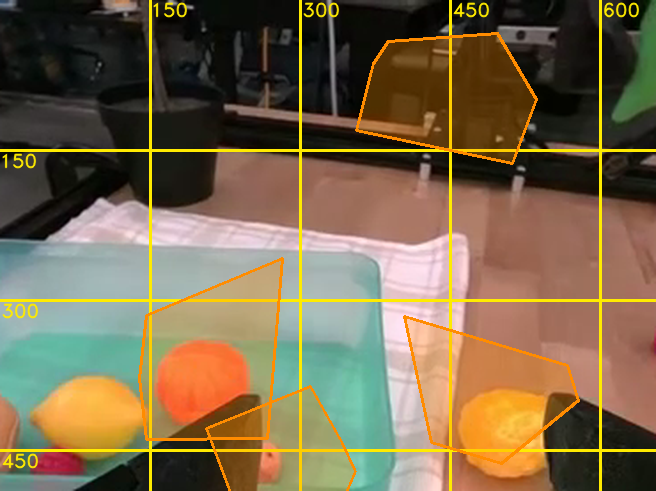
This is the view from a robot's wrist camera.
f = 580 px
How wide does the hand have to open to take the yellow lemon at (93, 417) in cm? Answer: 4.7
